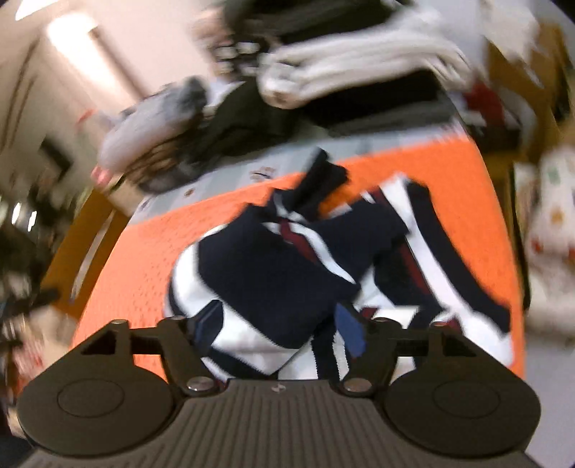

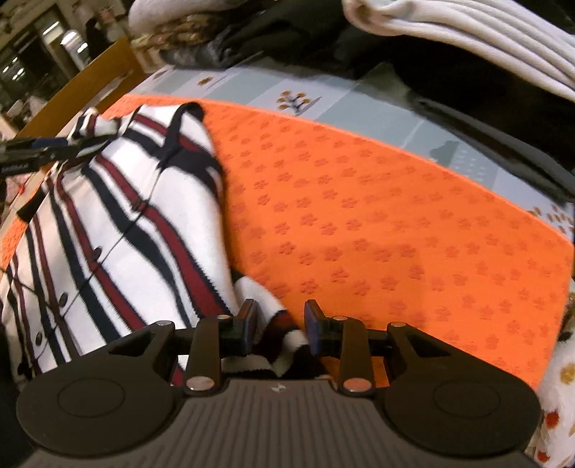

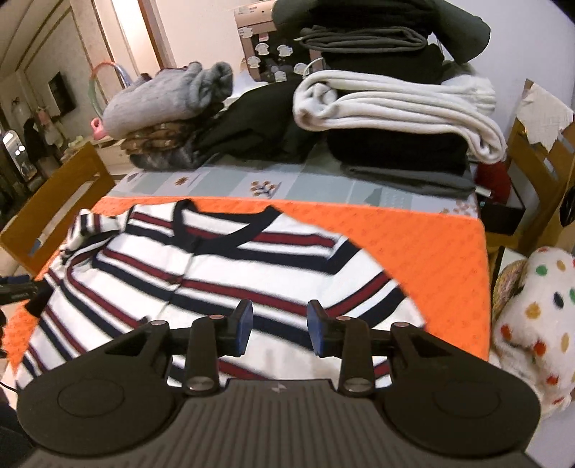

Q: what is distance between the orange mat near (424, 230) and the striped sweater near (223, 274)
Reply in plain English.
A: Straight-line distance, the orange mat near (424, 230) to the striped sweater near (223, 274): 26.5 cm.
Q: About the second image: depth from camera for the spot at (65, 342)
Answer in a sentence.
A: The spot at (65, 342) has a depth from the camera of 19.1 cm.
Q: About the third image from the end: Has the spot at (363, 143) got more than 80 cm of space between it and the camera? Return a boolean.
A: false
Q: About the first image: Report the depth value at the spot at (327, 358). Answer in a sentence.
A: The distance from the camera to the spot at (327, 358) comes out to 22.0 cm.
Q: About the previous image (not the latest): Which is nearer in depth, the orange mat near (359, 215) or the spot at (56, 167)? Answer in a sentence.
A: Looking at the orange mat near (359, 215) and the spot at (56, 167), the camera sits closer to the orange mat near (359, 215).
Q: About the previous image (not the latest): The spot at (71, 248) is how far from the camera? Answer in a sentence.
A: Along the camera's viewing axis, the spot at (71, 248) is 25.0 cm out.
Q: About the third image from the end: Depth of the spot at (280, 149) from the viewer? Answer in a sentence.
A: In camera coordinates, the spot at (280, 149) has a depth of 49.2 cm.
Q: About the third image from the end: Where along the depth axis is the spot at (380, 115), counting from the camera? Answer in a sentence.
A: Seen from the camera, the spot at (380, 115) lies at a depth of 36.3 cm.
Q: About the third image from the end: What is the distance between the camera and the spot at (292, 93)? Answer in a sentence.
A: The distance from the camera to the spot at (292, 93) is 34.9 cm.
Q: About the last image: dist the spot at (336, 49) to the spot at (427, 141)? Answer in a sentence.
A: The distance separating the spot at (336, 49) and the spot at (427, 141) is roughly 18.8 cm.
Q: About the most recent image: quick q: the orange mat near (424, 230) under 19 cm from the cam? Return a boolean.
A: false
